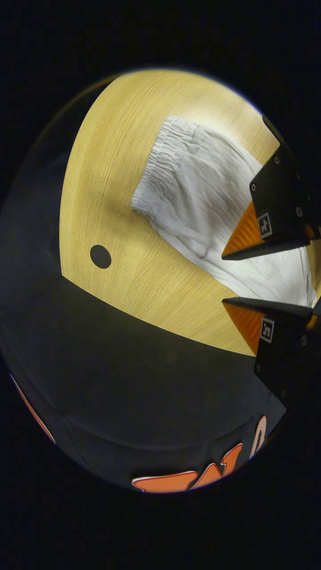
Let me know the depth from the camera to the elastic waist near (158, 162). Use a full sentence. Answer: The elastic waist near (158, 162) has a depth from the camera of 5.3 in.
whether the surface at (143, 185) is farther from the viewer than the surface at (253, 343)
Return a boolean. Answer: true
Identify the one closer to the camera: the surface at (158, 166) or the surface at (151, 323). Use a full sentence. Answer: Between the surface at (158, 166) and the surface at (151, 323), the one more in the foreground is the surface at (158, 166).
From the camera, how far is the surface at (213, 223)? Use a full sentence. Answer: The photo places the surface at (213, 223) at a depth of 6.7 in.
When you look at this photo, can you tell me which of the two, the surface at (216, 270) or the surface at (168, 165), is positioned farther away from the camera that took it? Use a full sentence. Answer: Of the surface at (216, 270) and the surface at (168, 165), the more remote from the camera is the surface at (216, 270).
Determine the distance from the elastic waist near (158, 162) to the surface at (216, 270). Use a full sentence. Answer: The elastic waist near (158, 162) and the surface at (216, 270) sit about 7.6 in from each other.
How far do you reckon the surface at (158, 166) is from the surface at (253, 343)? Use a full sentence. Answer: Between the surface at (158, 166) and the surface at (253, 343), the distance is 8.7 in.
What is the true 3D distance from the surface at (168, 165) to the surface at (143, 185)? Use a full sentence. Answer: The actual distance between the surface at (168, 165) and the surface at (143, 185) is close to 1.9 in.
